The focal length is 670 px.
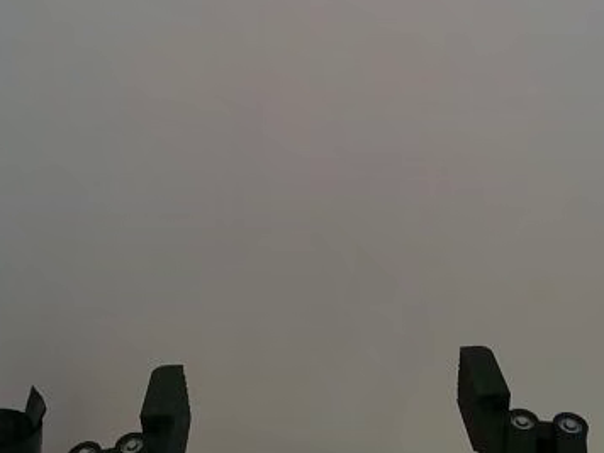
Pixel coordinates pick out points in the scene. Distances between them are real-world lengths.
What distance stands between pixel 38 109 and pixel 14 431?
18.2cm

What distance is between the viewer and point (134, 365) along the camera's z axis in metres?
0.450

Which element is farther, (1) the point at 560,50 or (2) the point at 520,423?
(1) the point at 560,50

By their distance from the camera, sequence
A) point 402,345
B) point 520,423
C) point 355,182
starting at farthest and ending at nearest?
point 402,345 → point 355,182 → point 520,423

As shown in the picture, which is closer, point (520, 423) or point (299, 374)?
point (520, 423)

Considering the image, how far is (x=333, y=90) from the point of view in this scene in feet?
1.212

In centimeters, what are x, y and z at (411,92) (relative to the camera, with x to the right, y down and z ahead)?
(6.1, -7.4, 36.4)

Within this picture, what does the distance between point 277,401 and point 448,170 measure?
18.8cm

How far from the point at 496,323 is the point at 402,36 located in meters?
0.179

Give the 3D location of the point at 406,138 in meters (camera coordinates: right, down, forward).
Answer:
(0.059, -0.050, 0.373)

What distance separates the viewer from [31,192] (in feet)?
1.369

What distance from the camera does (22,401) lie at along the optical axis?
0.472 m

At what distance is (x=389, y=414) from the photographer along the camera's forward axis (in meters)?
0.437

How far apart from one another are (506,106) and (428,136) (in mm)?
45

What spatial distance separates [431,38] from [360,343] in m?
0.190

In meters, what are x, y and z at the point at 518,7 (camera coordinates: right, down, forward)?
(0.114, -0.115, 0.340)

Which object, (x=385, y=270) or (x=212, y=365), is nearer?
(x=385, y=270)

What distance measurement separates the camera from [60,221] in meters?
0.421

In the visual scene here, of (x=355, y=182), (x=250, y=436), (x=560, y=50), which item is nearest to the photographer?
(x=560, y=50)

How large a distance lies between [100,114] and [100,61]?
0.031 m

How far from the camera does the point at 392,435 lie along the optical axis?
0.441 meters

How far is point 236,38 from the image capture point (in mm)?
367

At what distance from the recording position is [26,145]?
0.406 metres
